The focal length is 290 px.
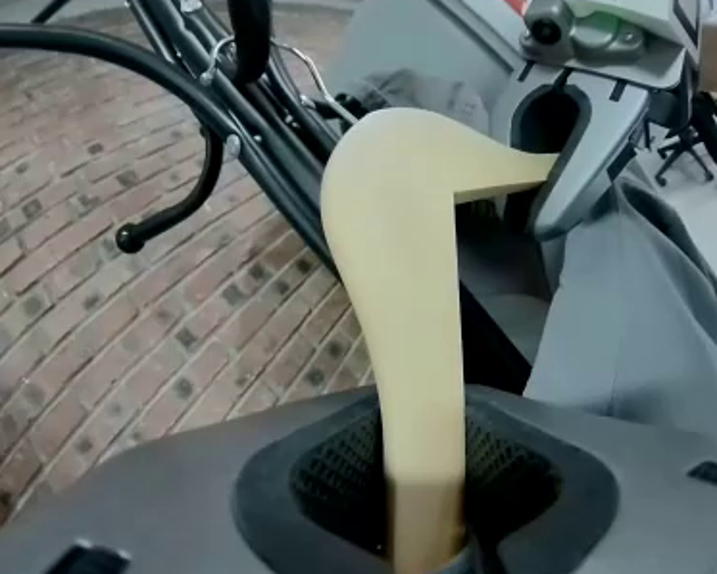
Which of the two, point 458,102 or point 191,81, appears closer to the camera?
point 191,81

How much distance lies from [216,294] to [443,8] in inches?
24.41

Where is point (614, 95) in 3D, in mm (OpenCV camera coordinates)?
(129, -97, 93)

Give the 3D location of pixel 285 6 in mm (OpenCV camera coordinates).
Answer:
(-489, -1534, 1196)

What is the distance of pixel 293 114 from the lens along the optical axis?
14.1 cm

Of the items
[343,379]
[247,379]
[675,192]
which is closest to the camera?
[247,379]

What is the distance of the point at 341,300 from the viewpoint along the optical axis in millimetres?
721

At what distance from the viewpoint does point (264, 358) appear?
1.911 feet

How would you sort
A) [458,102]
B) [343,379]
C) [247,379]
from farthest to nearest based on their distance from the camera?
1. [343,379]
2. [247,379]
3. [458,102]

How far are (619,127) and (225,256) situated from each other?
26.34 inches

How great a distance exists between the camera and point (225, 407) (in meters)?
0.51

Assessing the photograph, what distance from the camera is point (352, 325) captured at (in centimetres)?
70.9

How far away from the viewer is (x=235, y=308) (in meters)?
0.59

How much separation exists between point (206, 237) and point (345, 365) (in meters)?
0.41

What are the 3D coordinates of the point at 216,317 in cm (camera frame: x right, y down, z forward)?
(-27.9, 6.4, 56.4)

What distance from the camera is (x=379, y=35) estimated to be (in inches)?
12.28

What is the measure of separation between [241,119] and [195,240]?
1.772 ft

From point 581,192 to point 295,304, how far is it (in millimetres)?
607

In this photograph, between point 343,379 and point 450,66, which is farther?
point 343,379

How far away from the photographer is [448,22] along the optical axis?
0.26m

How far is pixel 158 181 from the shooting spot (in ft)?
1.93

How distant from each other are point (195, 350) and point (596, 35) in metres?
0.66

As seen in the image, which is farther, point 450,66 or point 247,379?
point 247,379
